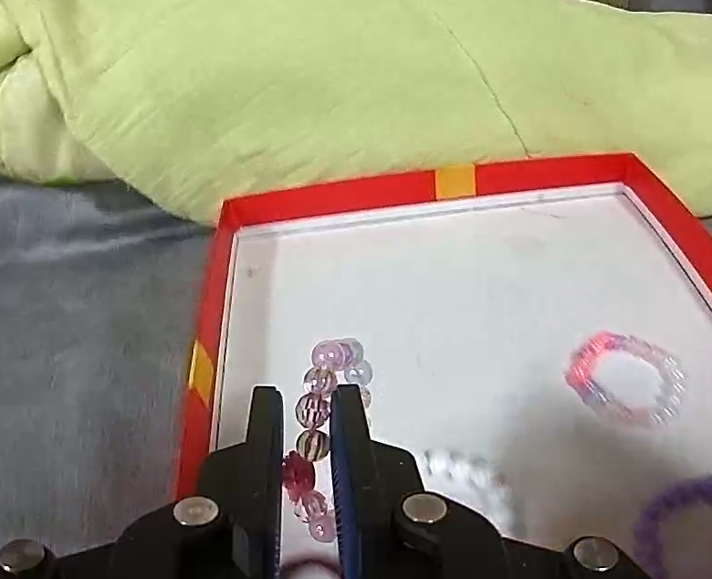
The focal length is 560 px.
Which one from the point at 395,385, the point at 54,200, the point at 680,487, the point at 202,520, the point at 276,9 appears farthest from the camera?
the point at 54,200

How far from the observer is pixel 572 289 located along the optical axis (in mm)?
279

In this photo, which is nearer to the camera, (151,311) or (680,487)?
(680,487)

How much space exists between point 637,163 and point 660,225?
4.3 cm

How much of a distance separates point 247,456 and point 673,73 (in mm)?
373

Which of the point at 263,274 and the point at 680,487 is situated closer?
the point at 680,487

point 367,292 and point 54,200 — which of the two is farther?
point 54,200

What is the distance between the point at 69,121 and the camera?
0.284 m

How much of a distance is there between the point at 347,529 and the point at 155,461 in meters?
0.173

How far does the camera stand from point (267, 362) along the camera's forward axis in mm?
265

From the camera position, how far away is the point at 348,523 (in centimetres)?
8.0

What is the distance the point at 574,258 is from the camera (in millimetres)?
296

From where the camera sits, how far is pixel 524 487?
8.00 inches

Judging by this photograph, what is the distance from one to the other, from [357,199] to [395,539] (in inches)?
10.72

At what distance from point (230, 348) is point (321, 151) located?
126mm

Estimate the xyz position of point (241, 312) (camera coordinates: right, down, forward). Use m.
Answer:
(-0.060, 0.013, 0.291)

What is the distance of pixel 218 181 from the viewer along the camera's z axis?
1.054 ft

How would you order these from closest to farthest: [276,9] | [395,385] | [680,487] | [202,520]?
[202,520]
[680,487]
[395,385]
[276,9]

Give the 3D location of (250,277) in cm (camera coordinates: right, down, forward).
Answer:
(-5.9, -0.7, 31.1)

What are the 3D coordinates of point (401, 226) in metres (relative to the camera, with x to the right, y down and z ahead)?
(0.027, -0.037, 0.330)

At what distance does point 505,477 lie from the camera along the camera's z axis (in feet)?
0.678

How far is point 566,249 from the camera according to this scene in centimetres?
30.2

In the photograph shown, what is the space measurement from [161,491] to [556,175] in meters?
0.284
